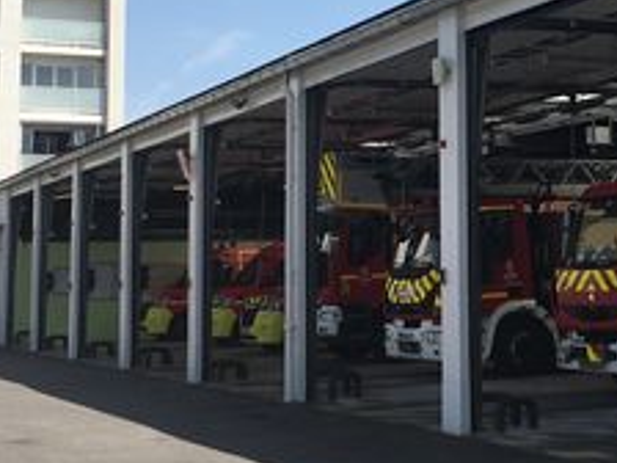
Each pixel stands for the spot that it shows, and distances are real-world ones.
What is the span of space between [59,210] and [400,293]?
19.1 metres

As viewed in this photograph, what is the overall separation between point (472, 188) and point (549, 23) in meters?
1.81

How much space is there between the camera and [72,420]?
16.1 metres

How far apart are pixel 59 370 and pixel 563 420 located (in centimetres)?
1288

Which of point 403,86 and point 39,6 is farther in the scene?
point 39,6

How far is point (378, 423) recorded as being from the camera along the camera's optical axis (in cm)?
1477

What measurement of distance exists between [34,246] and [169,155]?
4.16 m

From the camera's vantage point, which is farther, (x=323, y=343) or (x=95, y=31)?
(x=95, y=31)

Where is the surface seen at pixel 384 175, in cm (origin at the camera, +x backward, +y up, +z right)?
(-2263, 92, 124)

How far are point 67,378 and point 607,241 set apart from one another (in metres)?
10.5

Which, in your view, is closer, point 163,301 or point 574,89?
point 574,89

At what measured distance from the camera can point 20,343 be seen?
115ft

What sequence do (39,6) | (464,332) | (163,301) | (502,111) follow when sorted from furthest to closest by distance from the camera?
(39,6), (163,301), (502,111), (464,332)

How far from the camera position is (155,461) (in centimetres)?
1221

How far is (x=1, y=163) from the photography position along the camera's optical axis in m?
50.1

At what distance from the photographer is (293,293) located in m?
17.5

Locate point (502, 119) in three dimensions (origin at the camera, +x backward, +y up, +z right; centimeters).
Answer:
(-2117, 172, 300)

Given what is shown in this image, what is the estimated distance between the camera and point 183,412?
1673 centimetres

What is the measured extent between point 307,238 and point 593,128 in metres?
4.97

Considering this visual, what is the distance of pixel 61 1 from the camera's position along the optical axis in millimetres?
52147

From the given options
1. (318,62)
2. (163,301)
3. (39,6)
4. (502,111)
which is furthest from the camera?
(39,6)

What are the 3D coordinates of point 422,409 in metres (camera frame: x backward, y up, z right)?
(-16.05, -2.05, 1.33)

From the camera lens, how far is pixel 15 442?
14.1 meters
